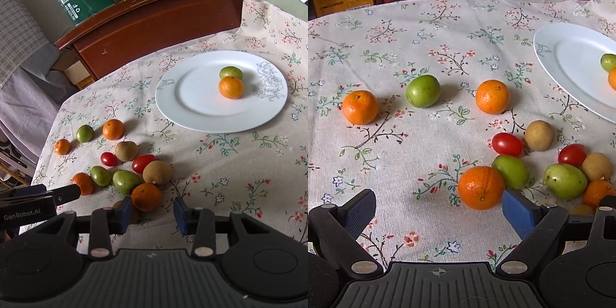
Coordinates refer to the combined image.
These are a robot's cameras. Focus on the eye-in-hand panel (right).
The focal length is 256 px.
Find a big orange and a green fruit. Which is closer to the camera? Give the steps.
Big orange: pixel (481, 188), depth ≈ 16.7 cm
Green fruit: pixel (611, 62), depth ≈ 27.4 cm
Comparison: 16.7 < 27.4
Answer: big orange
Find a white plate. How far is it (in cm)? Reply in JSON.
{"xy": [569, 56], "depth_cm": 30.2}
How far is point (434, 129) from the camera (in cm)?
22.8
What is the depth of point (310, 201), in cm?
17.6
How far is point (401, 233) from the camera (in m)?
0.169
